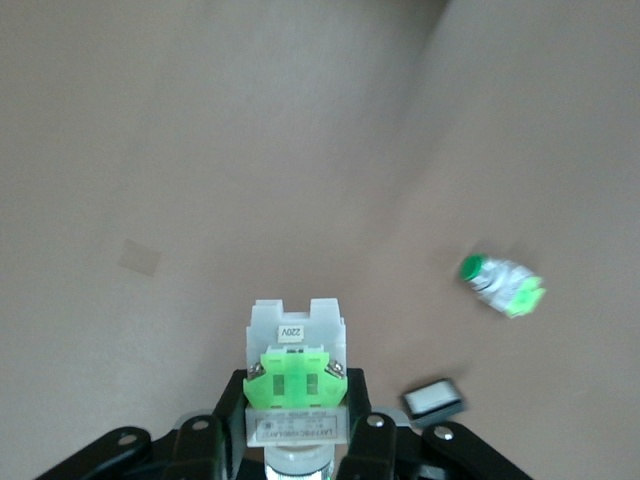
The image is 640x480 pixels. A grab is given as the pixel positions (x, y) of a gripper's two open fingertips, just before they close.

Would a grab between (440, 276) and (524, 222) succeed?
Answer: No

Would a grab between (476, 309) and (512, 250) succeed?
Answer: Yes

